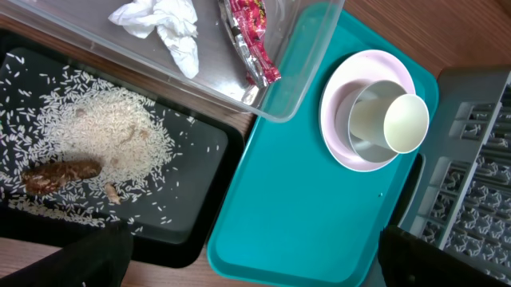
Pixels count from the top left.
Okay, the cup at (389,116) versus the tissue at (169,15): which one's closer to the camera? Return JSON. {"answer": "tissue"}
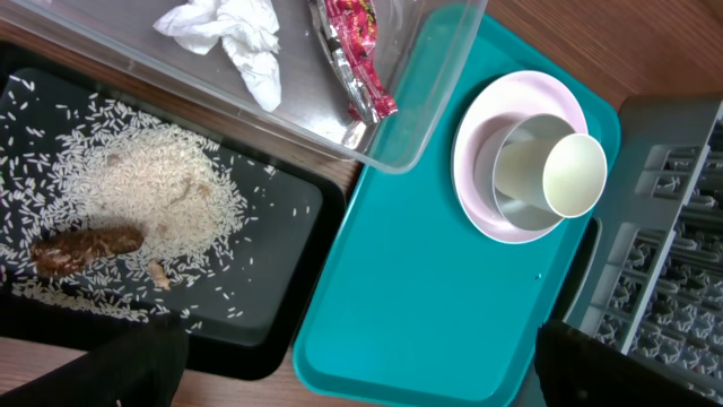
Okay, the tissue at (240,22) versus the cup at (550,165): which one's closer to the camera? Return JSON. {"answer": "tissue"}
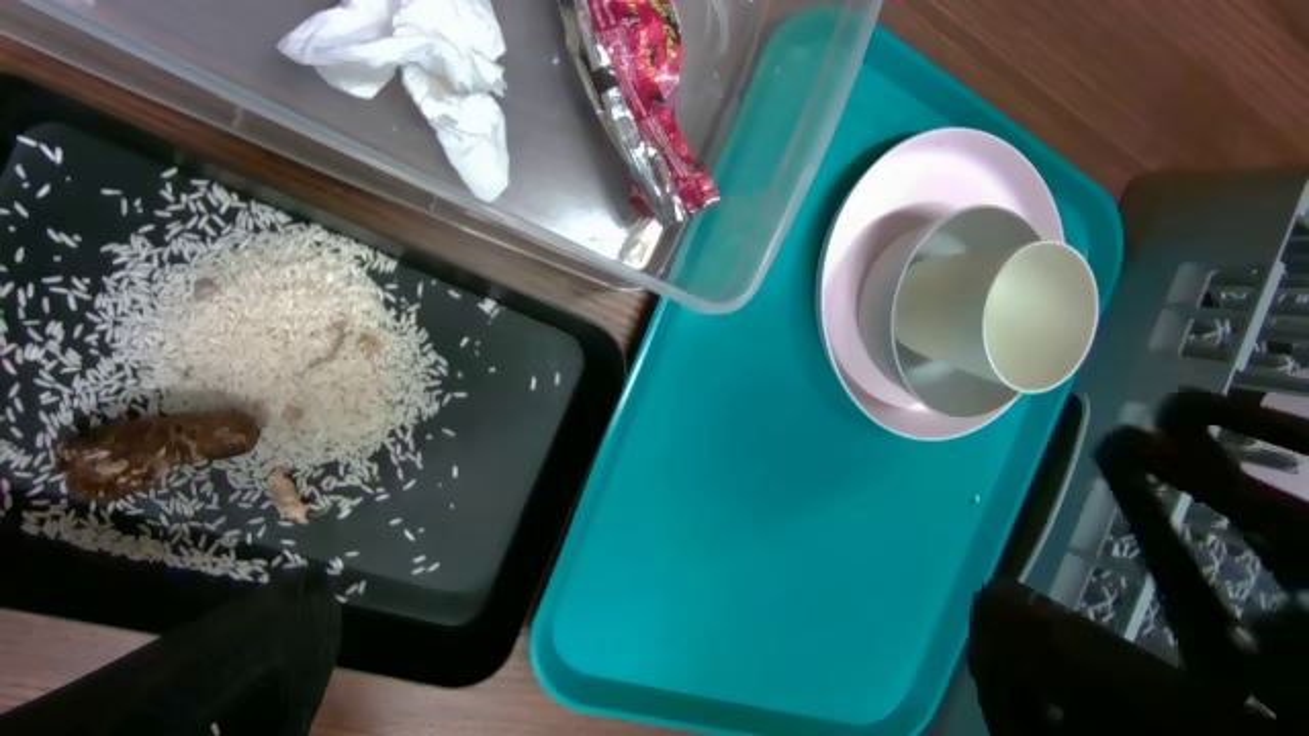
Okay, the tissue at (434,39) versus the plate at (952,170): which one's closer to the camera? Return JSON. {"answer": "tissue"}
